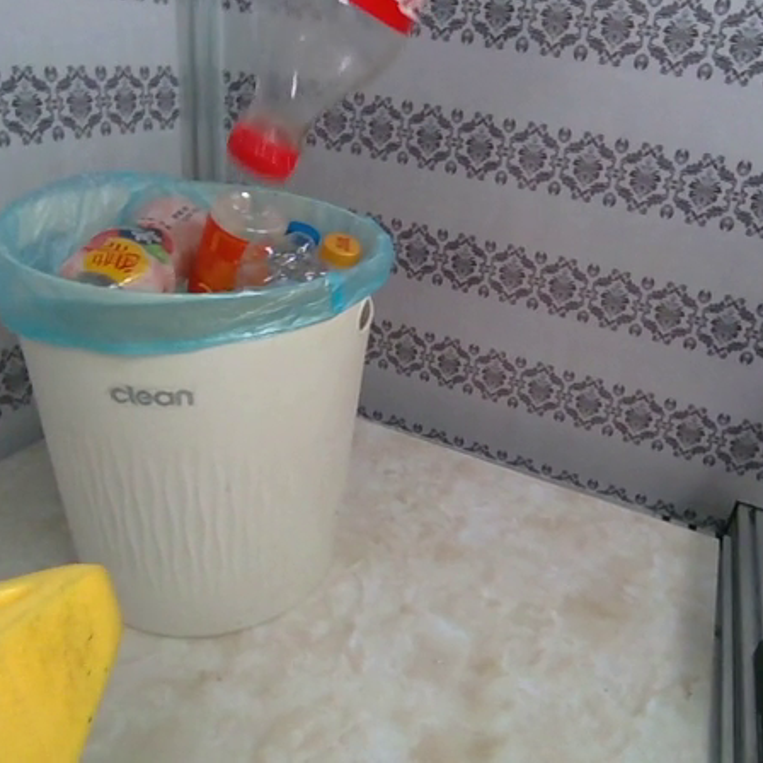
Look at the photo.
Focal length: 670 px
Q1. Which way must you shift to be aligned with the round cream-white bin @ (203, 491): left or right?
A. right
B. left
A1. B

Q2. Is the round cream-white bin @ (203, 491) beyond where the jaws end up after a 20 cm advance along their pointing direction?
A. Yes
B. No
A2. A

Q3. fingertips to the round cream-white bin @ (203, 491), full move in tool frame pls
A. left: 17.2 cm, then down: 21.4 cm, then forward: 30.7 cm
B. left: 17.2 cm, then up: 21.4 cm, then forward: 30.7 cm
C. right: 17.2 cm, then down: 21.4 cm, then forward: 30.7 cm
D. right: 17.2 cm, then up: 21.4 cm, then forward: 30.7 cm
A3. A

